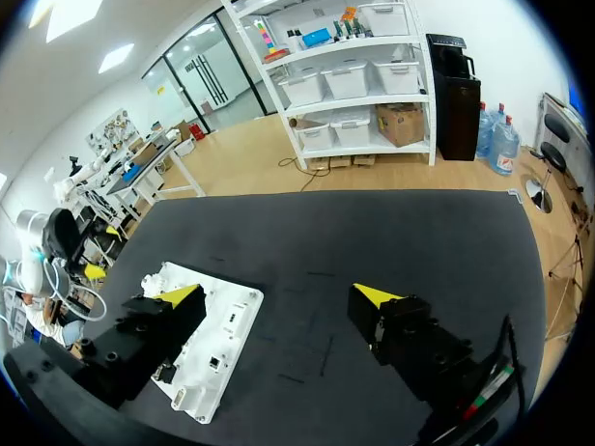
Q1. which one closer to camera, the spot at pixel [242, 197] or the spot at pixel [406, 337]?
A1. The spot at pixel [406, 337]

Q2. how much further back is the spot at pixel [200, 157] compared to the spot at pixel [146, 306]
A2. Around 107.2 in

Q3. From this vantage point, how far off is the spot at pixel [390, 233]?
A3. Around 11.9 in

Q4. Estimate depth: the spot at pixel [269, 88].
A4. Around 46.9 in

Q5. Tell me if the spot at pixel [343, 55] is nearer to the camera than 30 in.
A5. No

